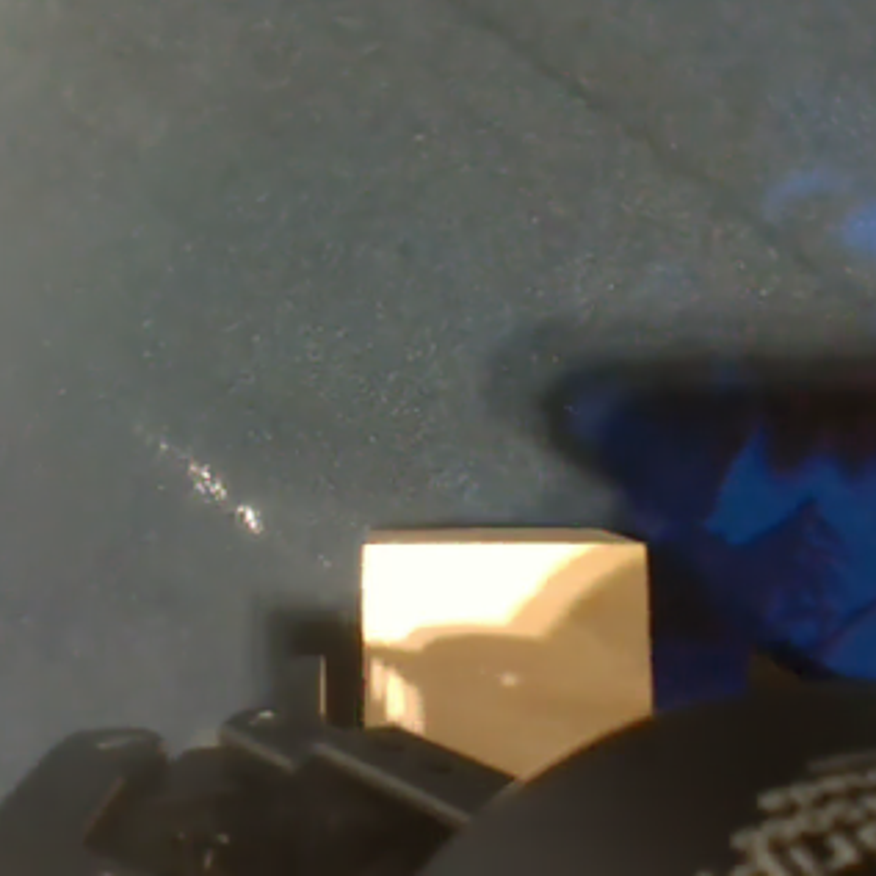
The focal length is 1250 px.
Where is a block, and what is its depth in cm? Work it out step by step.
Position in the image: (504, 612)
Endpoints: (366, 652), (648, 652)
Size in pixels = 648 − 366 = 282 px
Real size ≈ 4.7 cm
Depth = focal length × real size ÷ size in pixels = 1250 × 4.7 ÷ 282 = 20.8 cm
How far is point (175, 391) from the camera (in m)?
0.267
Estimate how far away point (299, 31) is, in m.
0.269
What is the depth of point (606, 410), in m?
0.261
